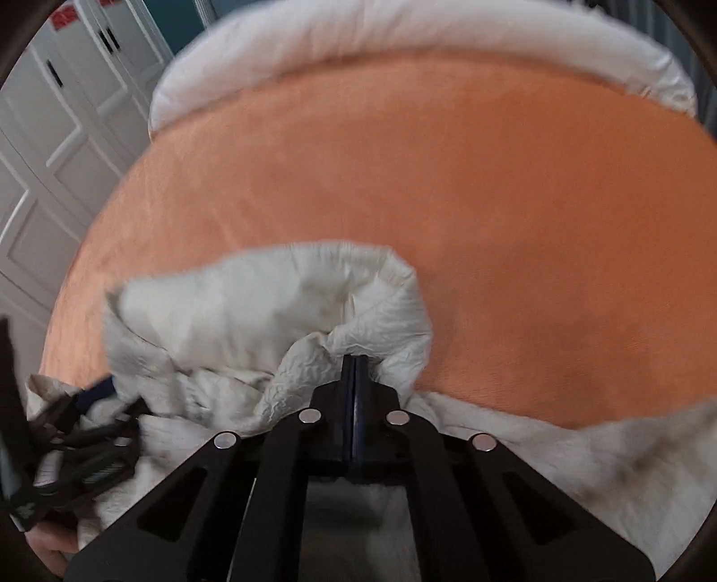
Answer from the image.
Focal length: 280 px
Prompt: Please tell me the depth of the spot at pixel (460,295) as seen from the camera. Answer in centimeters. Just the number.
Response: 13.8

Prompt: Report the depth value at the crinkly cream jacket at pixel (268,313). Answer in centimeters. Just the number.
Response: 12.3

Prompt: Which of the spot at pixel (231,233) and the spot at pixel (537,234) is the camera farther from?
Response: spot at pixel (231,233)

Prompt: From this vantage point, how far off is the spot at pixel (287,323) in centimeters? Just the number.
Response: 12.4

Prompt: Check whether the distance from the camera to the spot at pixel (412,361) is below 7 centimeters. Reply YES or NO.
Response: NO

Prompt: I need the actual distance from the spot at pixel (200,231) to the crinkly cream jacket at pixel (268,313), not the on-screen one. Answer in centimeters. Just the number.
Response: 17.1

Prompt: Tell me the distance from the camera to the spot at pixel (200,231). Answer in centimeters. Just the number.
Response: 23.3

